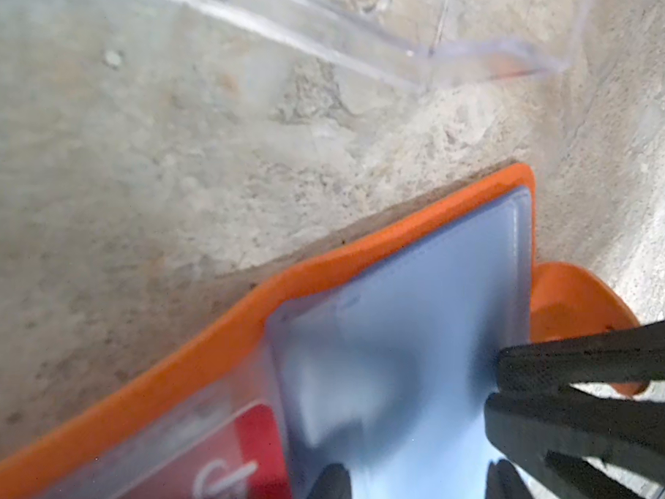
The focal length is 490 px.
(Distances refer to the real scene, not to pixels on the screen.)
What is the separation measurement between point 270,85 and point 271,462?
0.197 ft

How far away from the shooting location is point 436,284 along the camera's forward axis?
106mm

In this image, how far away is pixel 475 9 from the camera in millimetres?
95

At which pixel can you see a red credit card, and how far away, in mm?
(233, 467), 88 mm

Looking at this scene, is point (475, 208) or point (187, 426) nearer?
point (187, 426)

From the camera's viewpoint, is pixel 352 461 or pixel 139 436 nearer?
pixel 139 436

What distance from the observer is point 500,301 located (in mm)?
120

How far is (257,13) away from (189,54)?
0.039 feet

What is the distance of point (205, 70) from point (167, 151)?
12 millimetres

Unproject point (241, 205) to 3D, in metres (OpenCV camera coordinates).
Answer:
(-0.014, -0.007, 0.082)

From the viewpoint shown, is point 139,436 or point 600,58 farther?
point 600,58

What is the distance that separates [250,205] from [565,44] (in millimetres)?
90

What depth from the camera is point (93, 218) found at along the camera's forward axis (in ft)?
0.237

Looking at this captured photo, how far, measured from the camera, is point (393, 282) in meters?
0.099

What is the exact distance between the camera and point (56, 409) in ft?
0.254

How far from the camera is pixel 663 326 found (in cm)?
10.0

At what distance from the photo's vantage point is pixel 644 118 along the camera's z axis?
0.147 meters

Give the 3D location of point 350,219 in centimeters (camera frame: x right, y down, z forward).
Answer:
(0.4, -0.6, 9.4)
